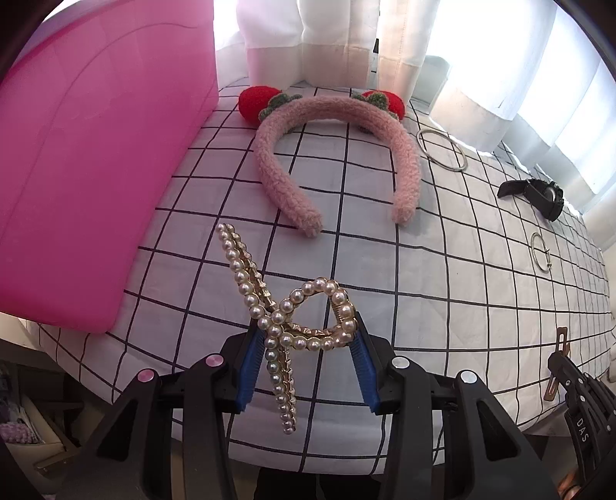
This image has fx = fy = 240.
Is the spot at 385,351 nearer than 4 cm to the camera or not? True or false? false
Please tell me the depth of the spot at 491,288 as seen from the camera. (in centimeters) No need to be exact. Its depth is about 17 cm.
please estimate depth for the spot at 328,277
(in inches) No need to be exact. The spot at 328,277 sits about 7 in away.
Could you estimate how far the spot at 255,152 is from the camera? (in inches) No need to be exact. Somewhere near 7 in.
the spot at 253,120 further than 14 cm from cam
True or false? true
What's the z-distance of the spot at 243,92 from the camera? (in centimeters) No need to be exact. It's about 22 cm away.
